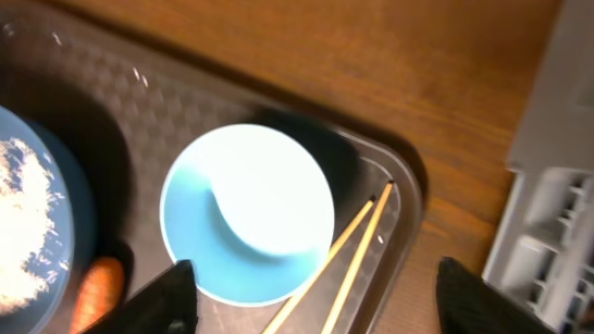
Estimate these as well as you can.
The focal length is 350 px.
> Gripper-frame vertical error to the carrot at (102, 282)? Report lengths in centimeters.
Down: 13.1 centimeters.
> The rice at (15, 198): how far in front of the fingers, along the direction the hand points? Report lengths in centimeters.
19.0 centimeters.
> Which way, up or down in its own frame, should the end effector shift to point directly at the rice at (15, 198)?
Down.
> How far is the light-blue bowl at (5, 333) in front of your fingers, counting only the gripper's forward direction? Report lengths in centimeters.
12.9 centimeters.
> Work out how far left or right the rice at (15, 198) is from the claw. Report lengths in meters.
Left: 0.268 meters.
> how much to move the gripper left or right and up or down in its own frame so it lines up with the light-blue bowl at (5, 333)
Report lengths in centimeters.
Left: 25.9 centimeters, down: 17.9 centimeters.
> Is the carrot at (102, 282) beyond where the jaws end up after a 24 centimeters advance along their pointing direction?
No.
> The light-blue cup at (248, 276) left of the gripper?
Yes.
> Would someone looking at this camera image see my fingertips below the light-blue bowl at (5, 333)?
No.
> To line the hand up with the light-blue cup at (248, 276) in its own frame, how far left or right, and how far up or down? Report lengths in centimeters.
Left: 5.4 centimeters, down: 11.5 centimeters.
